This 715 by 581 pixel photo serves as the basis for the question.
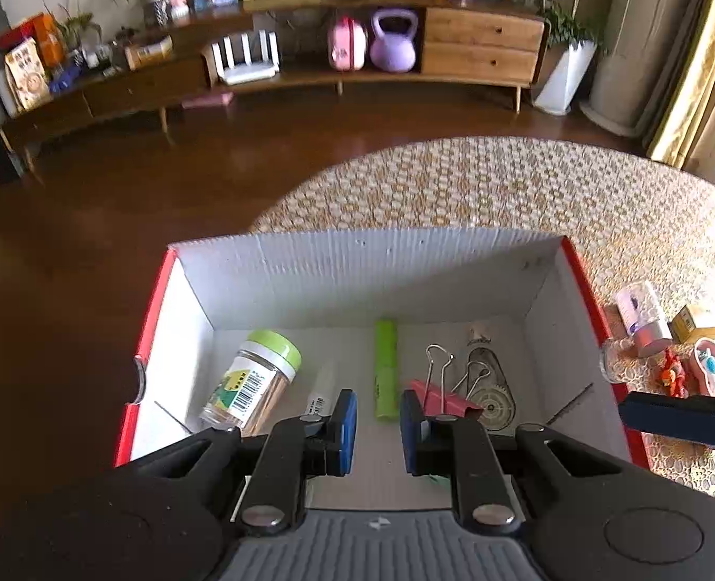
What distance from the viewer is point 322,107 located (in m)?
1.576

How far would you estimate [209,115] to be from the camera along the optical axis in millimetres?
1603

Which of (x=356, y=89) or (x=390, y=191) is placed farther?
(x=356, y=89)

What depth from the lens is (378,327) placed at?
12.61 inches

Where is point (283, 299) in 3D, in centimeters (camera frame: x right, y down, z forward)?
(-5.7, 0.7, 30.2)

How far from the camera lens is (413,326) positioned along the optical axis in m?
0.332

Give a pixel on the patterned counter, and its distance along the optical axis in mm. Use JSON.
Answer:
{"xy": [487, 185], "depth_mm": 455}

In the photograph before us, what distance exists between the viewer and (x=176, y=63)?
1.259 metres

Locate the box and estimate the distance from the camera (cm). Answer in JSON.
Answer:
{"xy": [360, 265], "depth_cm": 27.7}

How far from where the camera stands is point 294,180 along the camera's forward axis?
50.84 inches

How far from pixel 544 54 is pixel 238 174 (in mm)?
1350

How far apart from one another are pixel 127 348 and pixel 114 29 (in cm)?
153.0

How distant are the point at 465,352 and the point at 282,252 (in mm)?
160

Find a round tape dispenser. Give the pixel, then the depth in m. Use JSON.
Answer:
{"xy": [493, 392], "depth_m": 0.279}

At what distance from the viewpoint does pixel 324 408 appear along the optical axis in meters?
0.282

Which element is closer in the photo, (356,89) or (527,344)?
(527,344)

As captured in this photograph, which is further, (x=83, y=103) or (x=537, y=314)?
(x=83, y=103)

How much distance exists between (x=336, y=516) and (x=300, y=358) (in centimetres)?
23.6

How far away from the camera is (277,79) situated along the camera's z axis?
1.438 meters

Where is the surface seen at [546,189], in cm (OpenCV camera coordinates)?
(24.0, -13.2, 45.6)
